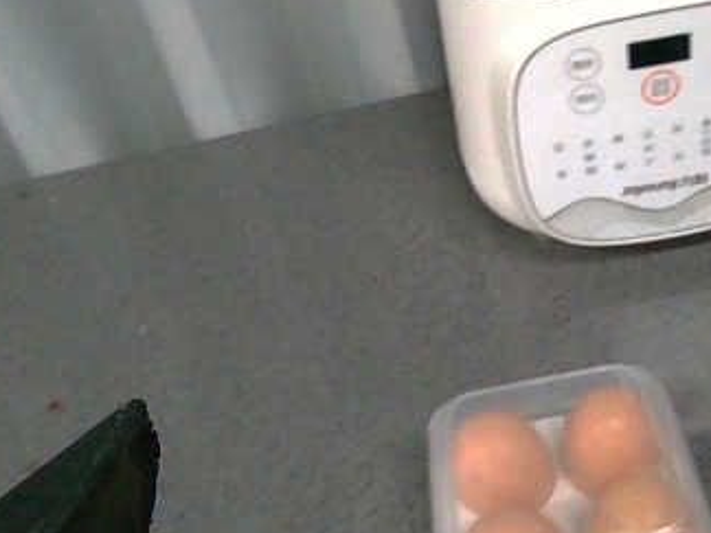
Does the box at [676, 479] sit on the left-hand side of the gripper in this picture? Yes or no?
No
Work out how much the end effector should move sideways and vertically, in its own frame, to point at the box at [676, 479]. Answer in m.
Right: 0.079 m / down: 0.155 m
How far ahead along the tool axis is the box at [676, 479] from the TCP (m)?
0.150 m
